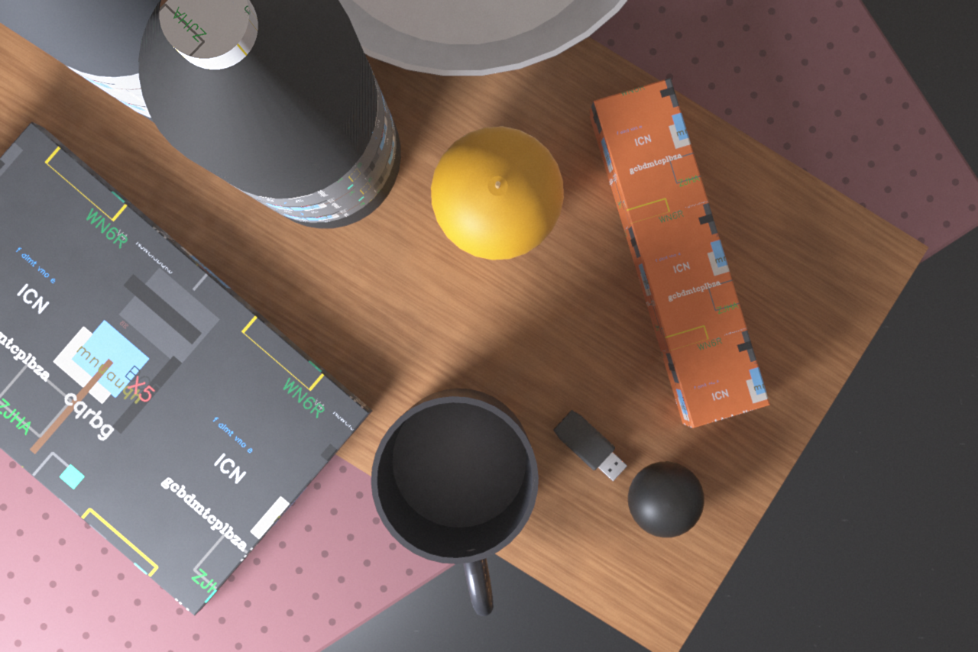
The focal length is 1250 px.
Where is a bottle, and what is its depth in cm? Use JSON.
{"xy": [273, 104], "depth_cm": 46.1}
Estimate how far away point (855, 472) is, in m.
1.356
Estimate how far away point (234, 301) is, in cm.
70.5
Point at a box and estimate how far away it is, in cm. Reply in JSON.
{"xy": [148, 379], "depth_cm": 70.5}
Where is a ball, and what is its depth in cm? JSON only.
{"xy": [665, 499], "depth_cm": 68.2}
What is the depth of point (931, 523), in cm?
135.6
